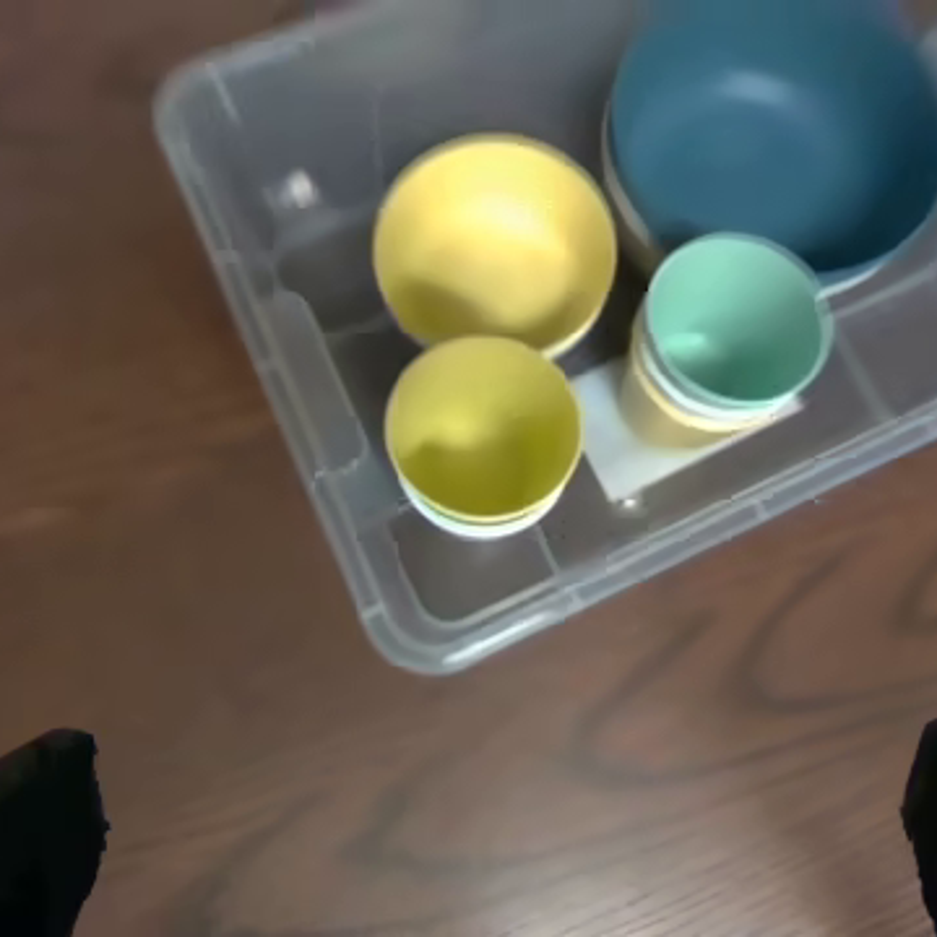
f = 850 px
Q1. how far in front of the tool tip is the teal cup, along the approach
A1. About 0.330 meters along the axis.

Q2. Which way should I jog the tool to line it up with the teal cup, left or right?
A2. The answer is right.

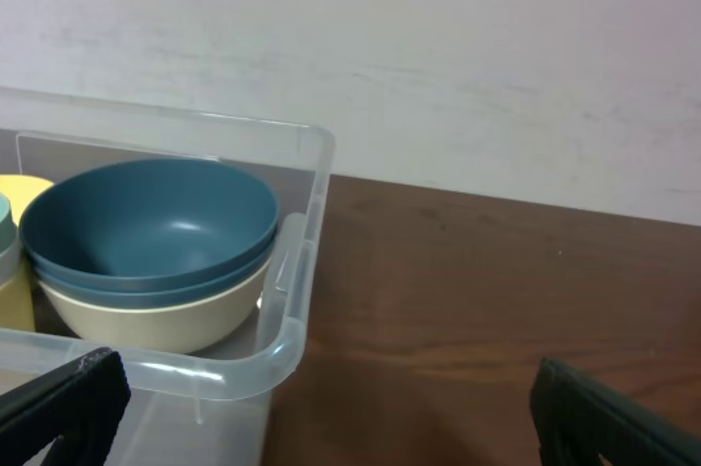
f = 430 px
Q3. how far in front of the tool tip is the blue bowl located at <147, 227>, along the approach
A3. About 0.252 meters along the axis.

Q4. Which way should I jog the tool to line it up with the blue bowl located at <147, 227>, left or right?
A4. The answer is left.

